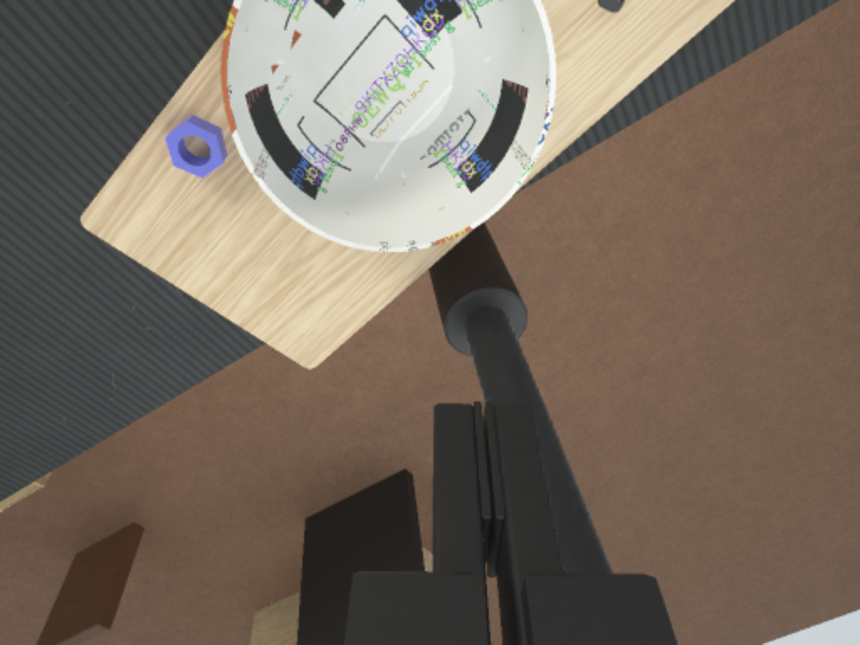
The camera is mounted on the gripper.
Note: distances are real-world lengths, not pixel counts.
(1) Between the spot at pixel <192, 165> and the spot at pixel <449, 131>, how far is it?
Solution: 21 centimeters.
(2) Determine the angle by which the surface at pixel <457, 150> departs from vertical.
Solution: 36°.
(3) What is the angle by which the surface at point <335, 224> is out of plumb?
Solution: 3°.
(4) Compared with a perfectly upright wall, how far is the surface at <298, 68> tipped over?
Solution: 46°.
